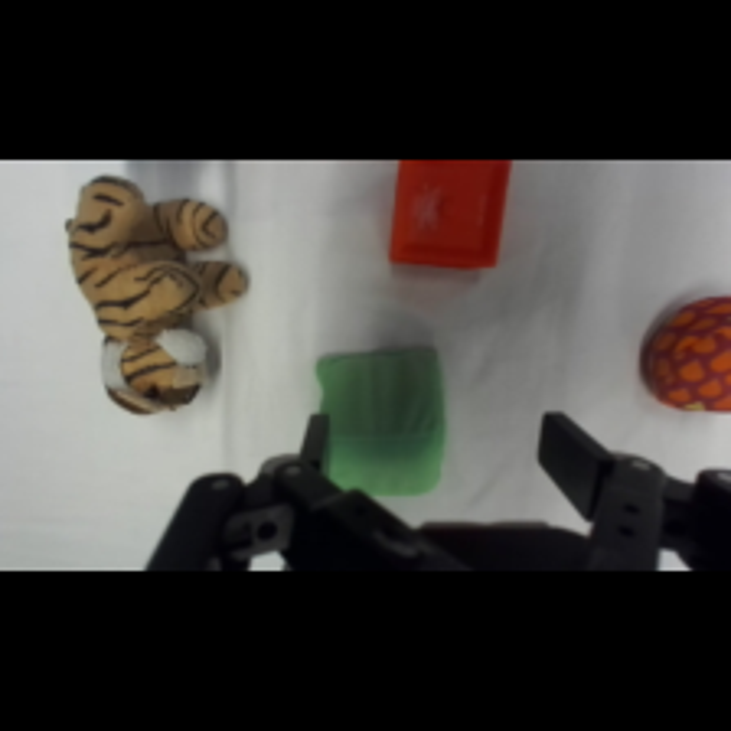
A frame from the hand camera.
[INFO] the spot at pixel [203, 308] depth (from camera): 26 cm
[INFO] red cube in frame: true
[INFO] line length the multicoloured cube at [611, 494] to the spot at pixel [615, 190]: not in this picture
